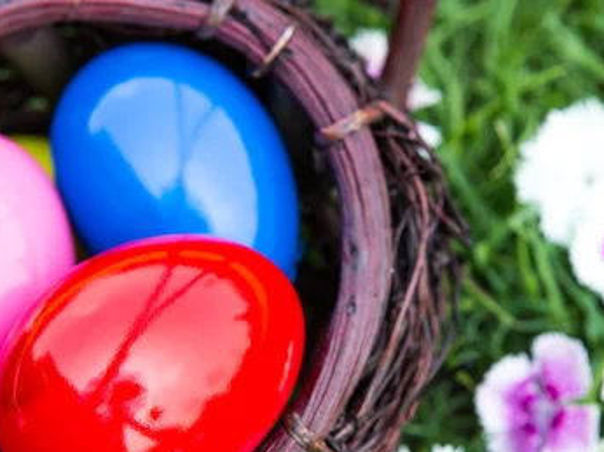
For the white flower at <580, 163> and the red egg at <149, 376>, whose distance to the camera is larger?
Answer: white flower
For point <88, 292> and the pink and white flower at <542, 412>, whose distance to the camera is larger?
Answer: pink and white flower at <542, 412>
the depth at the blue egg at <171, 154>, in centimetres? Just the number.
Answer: 31.1
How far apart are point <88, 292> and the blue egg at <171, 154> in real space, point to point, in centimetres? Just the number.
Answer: 3.5
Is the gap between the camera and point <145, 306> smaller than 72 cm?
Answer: Yes.
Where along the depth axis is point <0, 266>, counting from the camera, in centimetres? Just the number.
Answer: 30.3
